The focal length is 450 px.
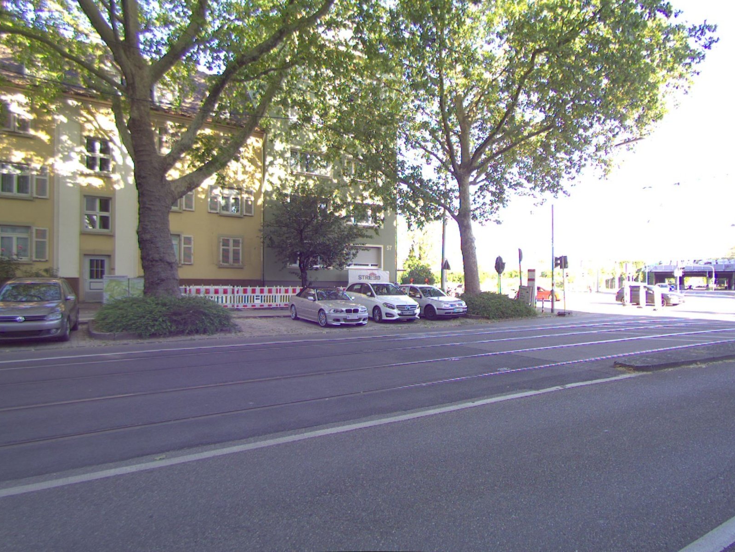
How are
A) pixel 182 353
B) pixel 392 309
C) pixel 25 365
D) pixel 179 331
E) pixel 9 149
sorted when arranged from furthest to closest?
pixel 9 149 > pixel 392 309 > pixel 179 331 > pixel 182 353 > pixel 25 365

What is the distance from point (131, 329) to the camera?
12.4 meters

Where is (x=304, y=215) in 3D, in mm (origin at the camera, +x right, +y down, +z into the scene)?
(-3747, -3437, 27033)

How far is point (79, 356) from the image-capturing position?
8.37 metres

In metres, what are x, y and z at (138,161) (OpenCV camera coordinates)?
(-7.04, -3.38, 14.05)

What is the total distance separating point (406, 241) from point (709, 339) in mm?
57036

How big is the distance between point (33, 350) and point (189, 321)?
4.14 metres

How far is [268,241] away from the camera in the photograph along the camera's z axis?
84.6 feet

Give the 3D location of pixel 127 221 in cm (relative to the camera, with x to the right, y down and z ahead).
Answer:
(-1268, -276, 2415)

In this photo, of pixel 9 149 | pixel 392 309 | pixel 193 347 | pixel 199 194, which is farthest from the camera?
pixel 199 194

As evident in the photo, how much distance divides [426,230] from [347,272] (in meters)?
43.6

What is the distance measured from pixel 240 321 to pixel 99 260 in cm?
1235

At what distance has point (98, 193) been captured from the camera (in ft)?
77.3

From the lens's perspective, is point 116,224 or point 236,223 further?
point 236,223

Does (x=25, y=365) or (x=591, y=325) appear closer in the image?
(x=25, y=365)

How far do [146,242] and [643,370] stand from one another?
13.4 m

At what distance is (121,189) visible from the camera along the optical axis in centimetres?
2399

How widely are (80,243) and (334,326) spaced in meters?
15.7

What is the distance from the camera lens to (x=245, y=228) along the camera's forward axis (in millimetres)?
27641

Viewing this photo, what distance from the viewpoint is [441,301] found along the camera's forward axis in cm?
1895

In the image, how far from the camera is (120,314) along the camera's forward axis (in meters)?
12.7

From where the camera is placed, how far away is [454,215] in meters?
22.9

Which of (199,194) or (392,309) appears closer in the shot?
(392,309)
